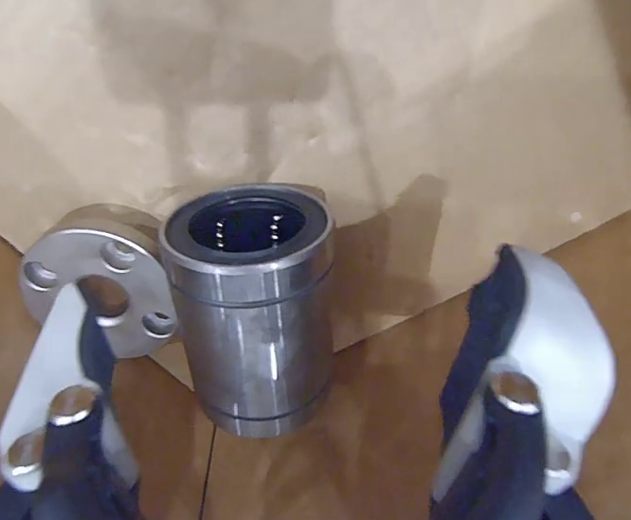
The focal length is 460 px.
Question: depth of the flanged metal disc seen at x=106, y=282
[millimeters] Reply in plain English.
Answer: Along the camera's viewing axis, the flanged metal disc seen at x=106, y=282 is 151 mm out.

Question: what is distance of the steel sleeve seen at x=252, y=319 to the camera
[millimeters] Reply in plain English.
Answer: In camera coordinates, the steel sleeve seen at x=252, y=319 has a depth of 119 mm.

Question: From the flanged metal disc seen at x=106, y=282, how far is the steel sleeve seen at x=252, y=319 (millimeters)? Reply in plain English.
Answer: Going straight from the flanged metal disc seen at x=106, y=282 to the steel sleeve seen at x=252, y=319 covers 64 mm.

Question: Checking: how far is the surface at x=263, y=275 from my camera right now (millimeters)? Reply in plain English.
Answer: From where the picture was taken, the surface at x=263, y=275 is about 112 mm away.

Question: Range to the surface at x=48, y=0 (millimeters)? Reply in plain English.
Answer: The surface at x=48, y=0 is at a depth of 120 mm.

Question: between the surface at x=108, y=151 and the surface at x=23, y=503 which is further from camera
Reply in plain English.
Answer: Of the two, the surface at x=108, y=151 and the surface at x=23, y=503, the farther is the surface at x=108, y=151.

